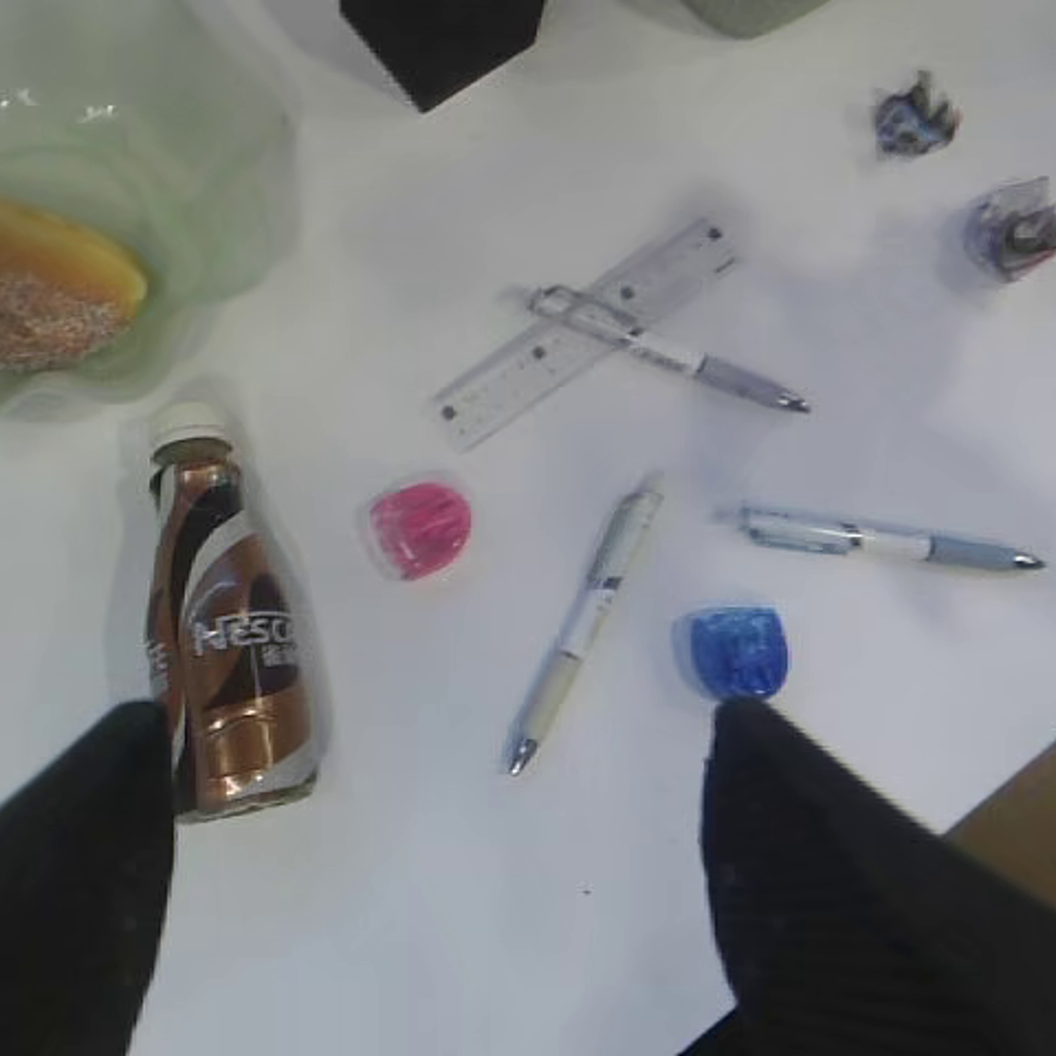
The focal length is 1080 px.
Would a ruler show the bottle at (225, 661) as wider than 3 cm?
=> yes
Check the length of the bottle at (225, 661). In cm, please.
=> 16.4
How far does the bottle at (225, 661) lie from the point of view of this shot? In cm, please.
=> 40.3
